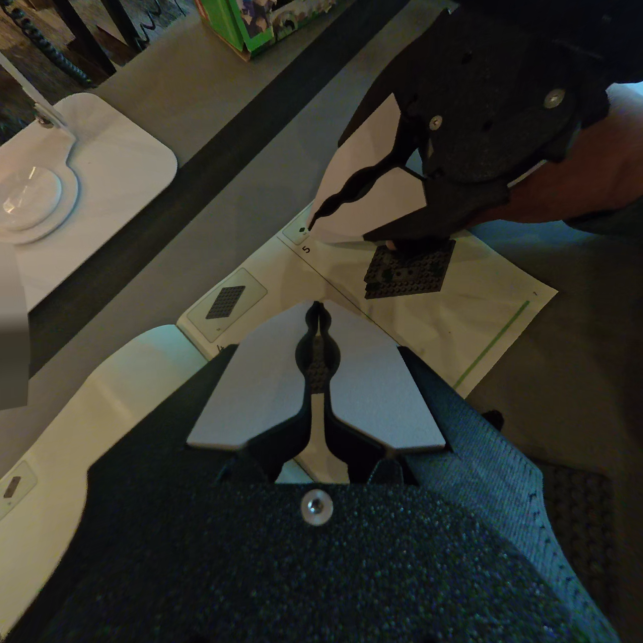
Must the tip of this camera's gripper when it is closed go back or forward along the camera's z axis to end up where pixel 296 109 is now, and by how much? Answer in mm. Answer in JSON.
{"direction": "forward", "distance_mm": 103}

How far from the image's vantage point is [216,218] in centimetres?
22.3

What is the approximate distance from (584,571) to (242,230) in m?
0.299

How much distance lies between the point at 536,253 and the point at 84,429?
1.066 feet

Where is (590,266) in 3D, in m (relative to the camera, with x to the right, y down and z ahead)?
(0.188, -0.038, 0.188)

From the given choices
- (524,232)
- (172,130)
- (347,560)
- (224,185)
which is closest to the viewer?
(347,560)

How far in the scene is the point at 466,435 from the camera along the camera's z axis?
66 millimetres

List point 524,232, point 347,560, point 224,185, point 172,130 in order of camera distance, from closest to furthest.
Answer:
1. point 347,560
2. point 524,232
3. point 224,185
4. point 172,130

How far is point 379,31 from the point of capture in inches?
10.43

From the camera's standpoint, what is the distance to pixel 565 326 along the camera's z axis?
180 millimetres

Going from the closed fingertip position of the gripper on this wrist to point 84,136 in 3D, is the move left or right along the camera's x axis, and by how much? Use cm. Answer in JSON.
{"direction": "left", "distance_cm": 22.1}

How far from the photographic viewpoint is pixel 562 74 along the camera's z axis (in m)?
0.094

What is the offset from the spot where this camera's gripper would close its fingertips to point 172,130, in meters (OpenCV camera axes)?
(-0.138, -0.169, 0.108)

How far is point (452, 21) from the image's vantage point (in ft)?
0.375

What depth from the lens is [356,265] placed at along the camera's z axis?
0.201m

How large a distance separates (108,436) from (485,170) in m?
0.244

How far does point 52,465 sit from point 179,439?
0.184 meters

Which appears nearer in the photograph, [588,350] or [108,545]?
[108,545]

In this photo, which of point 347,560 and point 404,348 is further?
point 404,348

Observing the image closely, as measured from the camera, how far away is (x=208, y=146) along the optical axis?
24.4cm

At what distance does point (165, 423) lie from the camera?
0.068m

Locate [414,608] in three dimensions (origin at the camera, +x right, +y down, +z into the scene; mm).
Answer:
(13, 41, 39)

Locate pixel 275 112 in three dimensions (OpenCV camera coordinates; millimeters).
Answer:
(-43, -192, 248)

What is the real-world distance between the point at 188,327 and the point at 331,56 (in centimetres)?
28.9

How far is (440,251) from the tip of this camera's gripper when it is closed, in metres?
0.113

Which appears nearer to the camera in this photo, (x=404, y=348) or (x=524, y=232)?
(x=404, y=348)

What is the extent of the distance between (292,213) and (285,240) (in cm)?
2.6
